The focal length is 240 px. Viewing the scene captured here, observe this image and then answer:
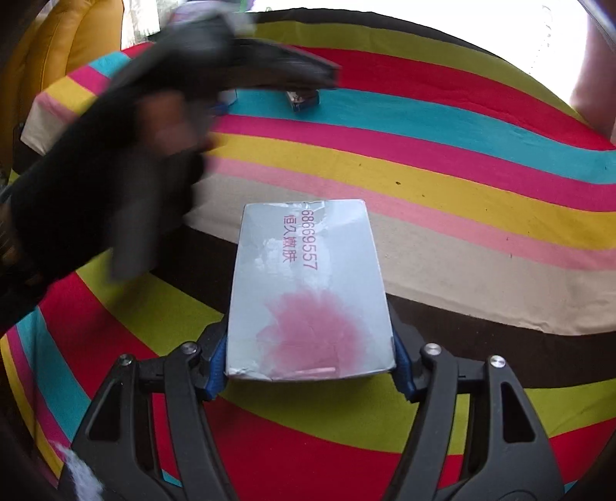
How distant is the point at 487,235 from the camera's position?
0.142 meters

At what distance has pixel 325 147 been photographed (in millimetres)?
201

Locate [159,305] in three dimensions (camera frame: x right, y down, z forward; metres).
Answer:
(-0.106, 0.043, 0.134)

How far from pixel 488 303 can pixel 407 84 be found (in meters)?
0.273

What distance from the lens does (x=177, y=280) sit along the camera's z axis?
145 millimetres

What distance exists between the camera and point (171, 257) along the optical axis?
0.155 m

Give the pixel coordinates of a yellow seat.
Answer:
(73,42)

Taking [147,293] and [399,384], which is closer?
[399,384]

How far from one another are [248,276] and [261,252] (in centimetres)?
1.3

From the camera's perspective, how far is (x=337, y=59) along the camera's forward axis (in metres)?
0.253

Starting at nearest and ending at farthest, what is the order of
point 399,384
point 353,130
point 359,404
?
point 399,384, point 359,404, point 353,130

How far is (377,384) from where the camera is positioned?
0.106 m

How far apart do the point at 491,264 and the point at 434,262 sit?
1.89 inches

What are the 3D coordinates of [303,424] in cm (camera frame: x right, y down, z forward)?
(-0.5, 9.5, 9.6)

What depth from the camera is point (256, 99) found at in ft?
0.870

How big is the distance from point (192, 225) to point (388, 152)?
17.7 cm

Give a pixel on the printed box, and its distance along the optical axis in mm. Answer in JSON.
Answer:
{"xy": [304, 98], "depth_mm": 236}

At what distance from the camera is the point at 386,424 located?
9.3 centimetres

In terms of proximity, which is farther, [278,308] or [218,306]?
[218,306]
